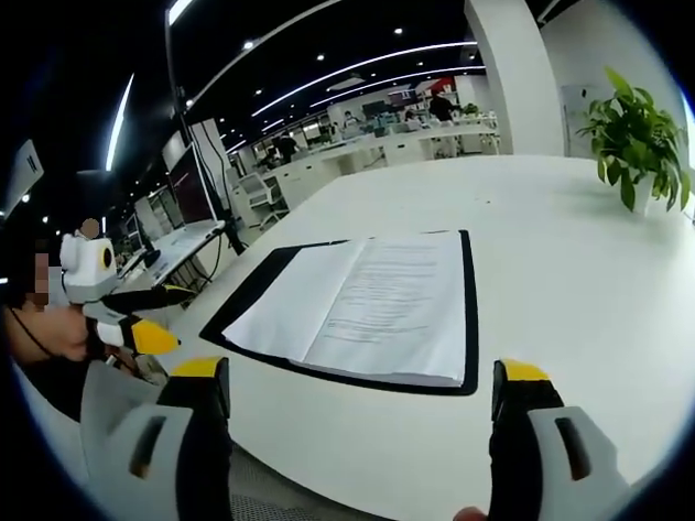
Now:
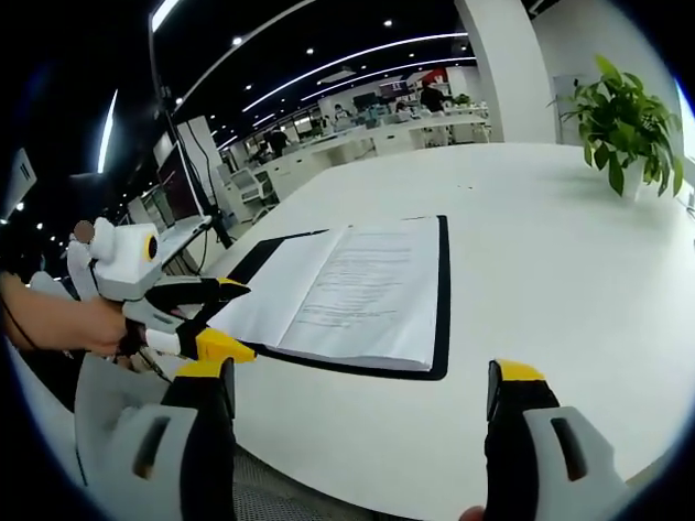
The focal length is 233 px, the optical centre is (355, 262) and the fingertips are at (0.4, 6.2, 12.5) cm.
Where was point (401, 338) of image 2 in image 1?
[435, 354]
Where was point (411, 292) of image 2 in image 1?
[440, 307]
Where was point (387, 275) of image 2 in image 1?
[414, 290]
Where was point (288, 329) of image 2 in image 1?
[312, 344]
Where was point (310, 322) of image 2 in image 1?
[336, 336]
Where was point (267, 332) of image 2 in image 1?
[289, 345]
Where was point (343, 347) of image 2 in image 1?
[374, 363]
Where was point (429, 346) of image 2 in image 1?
[460, 362]
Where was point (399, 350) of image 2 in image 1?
[433, 367]
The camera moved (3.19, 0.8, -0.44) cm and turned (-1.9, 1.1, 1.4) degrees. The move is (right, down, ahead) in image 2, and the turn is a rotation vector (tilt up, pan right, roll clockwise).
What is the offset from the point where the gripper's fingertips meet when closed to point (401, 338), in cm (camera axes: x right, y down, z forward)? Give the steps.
In image 1: (435, 354)
Lens distortion: too large to triangulate
Depth ≈ 22.5 cm
Right of the camera ≈ 4.7 cm
Down from the camera ≈ 7.7 cm
From the fingertips = (right, down, depth) - fingertips = (4.7, 7.7, 22.5) - (0.4, 6.2, 12.5) = (4.3, 1.5, 10.0) cm
Between the fingers? no
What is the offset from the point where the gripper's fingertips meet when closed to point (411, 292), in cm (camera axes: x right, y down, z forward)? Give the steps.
In image 1: (440, 307)
Lens distortion: too large to triangulate
Depth ≈ 28.0 cm
Right of the camera = (x - centre x) · depth / focal length = (411 - 355) · 28.0 / 233 = 6.7 cm
Down from the camera = (y - centre y) · depth / focal length = (292 - 262) · 28.0 / 233 = 3.6 cm
From the fingertips = (right, down, depth) - fingertips = (6.7, 3.6, 28.0) - (0.4, 6.2, 12.5) = (6.3, -2.6, 15.5) cm
Between the fingers? no
